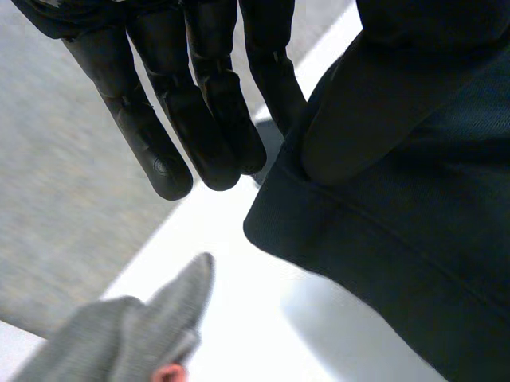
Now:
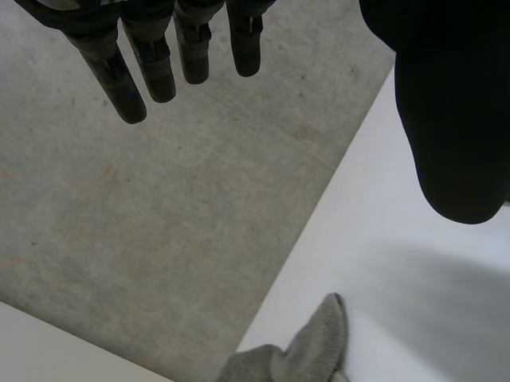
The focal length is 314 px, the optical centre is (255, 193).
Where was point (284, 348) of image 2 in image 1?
[144, 301]
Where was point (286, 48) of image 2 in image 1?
out of view
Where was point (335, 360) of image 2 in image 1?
[187, 317]
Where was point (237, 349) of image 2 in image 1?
[98, 297]
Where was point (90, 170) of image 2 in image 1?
out of view
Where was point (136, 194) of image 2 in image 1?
out of view
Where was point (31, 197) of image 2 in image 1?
out of view
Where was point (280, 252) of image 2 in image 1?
[167, 205]
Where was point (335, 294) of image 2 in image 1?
[208, 255]
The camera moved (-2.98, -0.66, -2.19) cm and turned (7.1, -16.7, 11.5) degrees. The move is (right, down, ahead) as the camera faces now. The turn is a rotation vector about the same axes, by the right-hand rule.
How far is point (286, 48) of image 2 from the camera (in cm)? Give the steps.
Match in image 1: out of view, so can't triangulate
Depth by eye ≈ 67.9 cm
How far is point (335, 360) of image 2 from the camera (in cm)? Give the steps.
Match in image 1: (187, 317)
Lens distortion: small
Corrected for the turn = (187, 317) rotated by (-7.1, 16.7, -11.5) degrees = (309, 366)
Parallax in x = 309 - 335 = -26 px
Pixels from centre = 309 - 255 = 54 px
Depth = (focal length · move right - pixels from centre · move ahead) / parallax = (314 · (-2.98) - 54 · (-2.19)) / (-26) = (-935.72 - (-118.26)) / (-26) = -817.46 / (-26) = 31.4 cm
